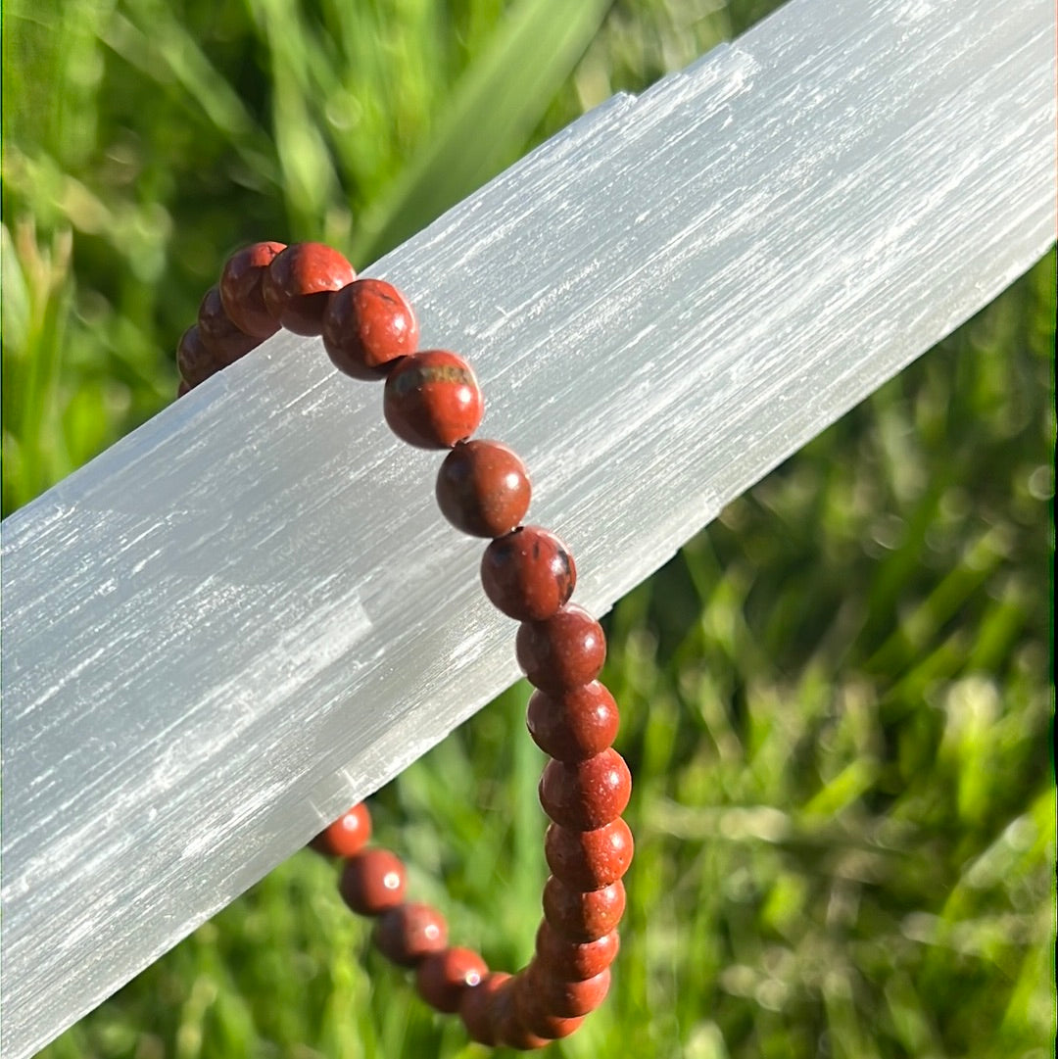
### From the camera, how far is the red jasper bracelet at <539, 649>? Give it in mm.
155

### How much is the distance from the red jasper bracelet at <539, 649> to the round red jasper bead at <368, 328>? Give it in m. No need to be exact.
0.03

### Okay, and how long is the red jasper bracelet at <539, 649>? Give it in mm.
65

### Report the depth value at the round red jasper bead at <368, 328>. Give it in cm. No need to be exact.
15

